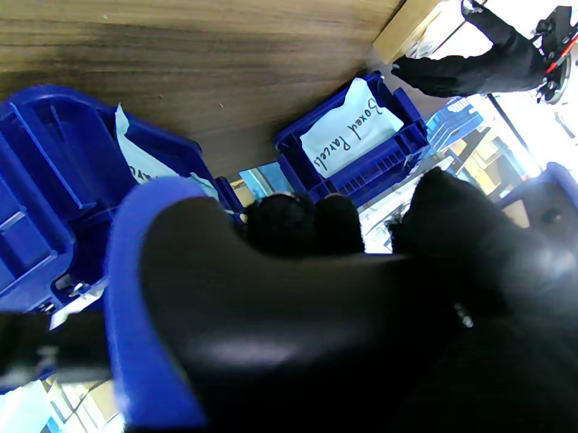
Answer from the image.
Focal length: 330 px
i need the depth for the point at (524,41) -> 0.341 meters
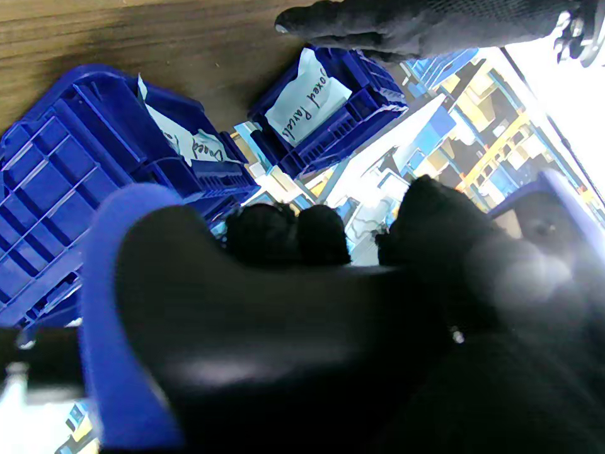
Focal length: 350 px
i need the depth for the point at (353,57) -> 0.497 meters
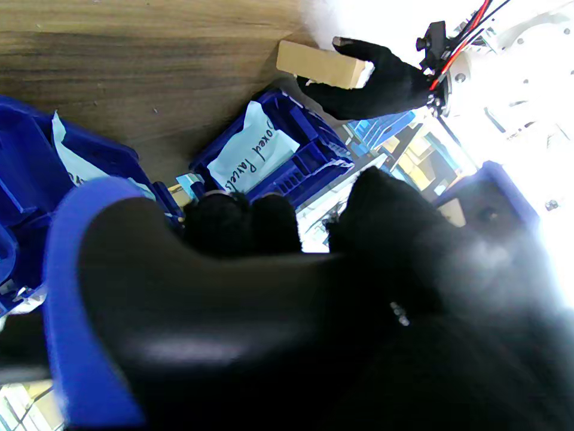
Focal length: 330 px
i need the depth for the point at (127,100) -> 0.310 meters
